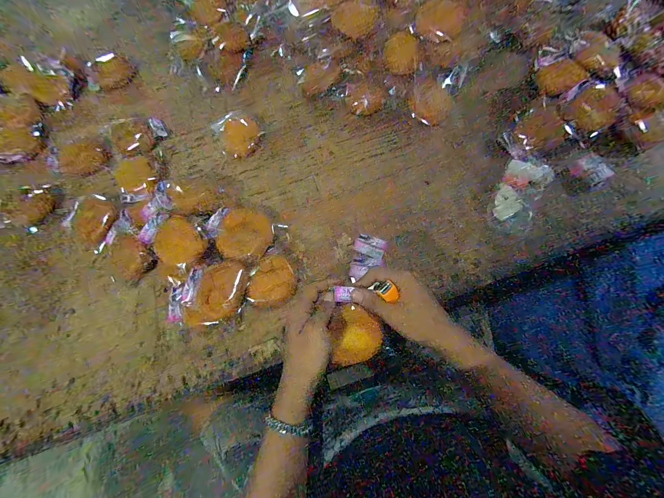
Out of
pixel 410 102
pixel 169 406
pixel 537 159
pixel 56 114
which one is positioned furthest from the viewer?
pixel 56 114

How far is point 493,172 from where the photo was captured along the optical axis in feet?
1.650

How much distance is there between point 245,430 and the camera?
15.68 inches

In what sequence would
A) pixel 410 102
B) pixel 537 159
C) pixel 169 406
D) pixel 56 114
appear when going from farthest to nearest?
1. pixel 56 114
2. pixel 410 102
3. pixel 537 159
4. pixel 169 406

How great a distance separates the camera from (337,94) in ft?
1.891

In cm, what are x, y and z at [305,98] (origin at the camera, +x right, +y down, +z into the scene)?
(-5.4, -31.1, 58.3)

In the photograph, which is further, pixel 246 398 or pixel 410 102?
pixel 410 102

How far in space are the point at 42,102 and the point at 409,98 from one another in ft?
2.483

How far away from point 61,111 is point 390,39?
696 millimetres

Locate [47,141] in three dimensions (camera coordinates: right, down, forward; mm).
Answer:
(-583, -221, 578)

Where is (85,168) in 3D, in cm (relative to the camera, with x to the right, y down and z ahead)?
(-50.9, -16.7, 58.3)

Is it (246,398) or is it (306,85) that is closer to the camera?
(246,398)

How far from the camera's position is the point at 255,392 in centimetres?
42.2

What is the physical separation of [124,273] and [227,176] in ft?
0.781

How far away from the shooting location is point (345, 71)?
57.3cm

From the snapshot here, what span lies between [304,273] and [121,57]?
66.0cm

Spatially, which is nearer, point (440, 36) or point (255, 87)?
point (440, 36)

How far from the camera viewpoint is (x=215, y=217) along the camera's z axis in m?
0.464

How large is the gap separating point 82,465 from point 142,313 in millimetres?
200

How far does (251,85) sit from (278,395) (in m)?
0.603

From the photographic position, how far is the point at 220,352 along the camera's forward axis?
17.02 inches

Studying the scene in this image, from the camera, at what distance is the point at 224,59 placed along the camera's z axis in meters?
0.624

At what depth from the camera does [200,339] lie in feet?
1.408
